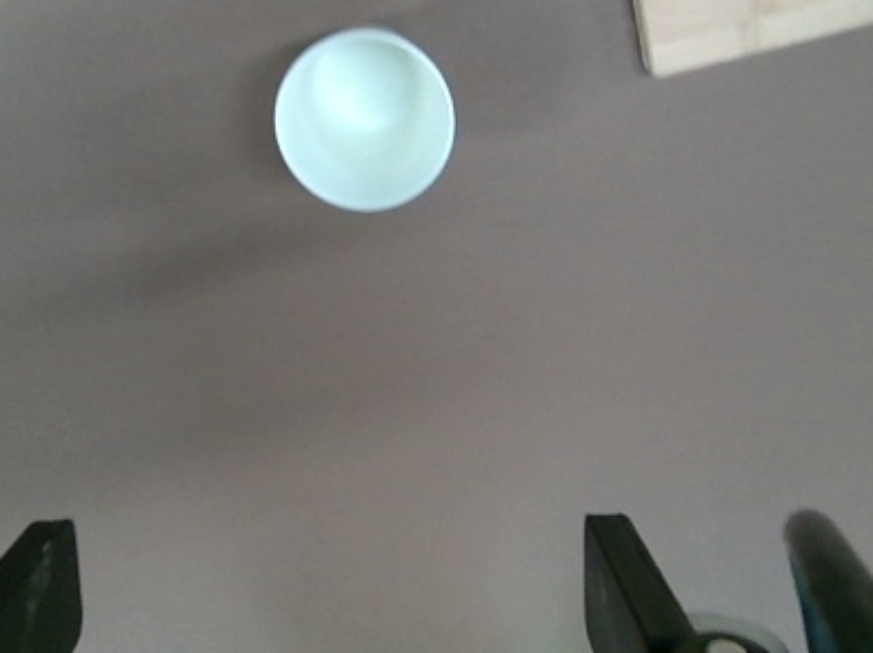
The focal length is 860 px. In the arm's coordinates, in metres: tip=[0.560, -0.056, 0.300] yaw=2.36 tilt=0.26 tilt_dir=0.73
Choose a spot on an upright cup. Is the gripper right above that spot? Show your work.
Upright cup: pixel (365, 118)
Spot straight below the gripper: (368, 121)
Gap right in the image ≈ -0.001 m
Gap up in the image ≈ 0.000 m
Image right, in the arm's axes = (cos(yaw), sin(yaw)) = (cos(2.36), sin(2.36)) = (-0.710, 0.704)
Image up, in the arm's axes = (-sin(yaw), cos(yaw)) = (-0.704, -0.710)
Move = gap right × image right + gap up × image up = -0.001 × (-0.710, 0.704) + 0.000 × (-0.704, -0.710) = (0.001, -0.001) m
Target = tip + move = (0.560, -0.056) + (0.001, -0.001) = (0.561, -0.057) m
Length of the move = √(0.001² + (-0.001)²) = 0.001 m
Lined up (within 0.02 m)? 0.001 < 0.02, so yes
